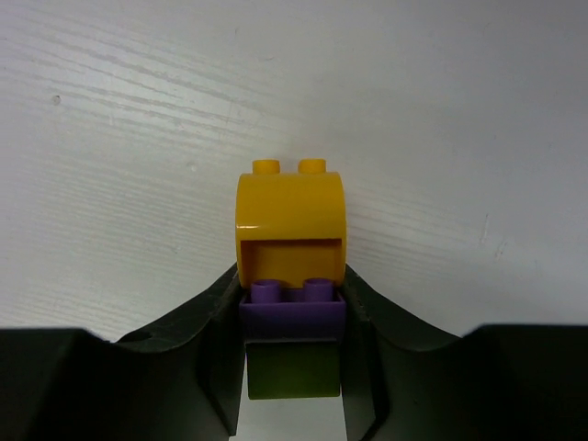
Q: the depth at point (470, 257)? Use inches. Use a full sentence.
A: Point (470, 257) has a depth from the camera of 6.7 in.
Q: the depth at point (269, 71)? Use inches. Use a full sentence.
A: Point (269, 71) has a depth from the camera of 6.4 in.
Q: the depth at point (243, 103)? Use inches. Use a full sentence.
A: Point (243, 103) has a depth from the camera of 6.4 in.
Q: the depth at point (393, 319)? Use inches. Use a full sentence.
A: Point (393, 319) has a depth from the camera of 3.4 in.
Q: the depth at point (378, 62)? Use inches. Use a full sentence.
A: Point (378, 62) has a depth from the camera of 6.4 in.
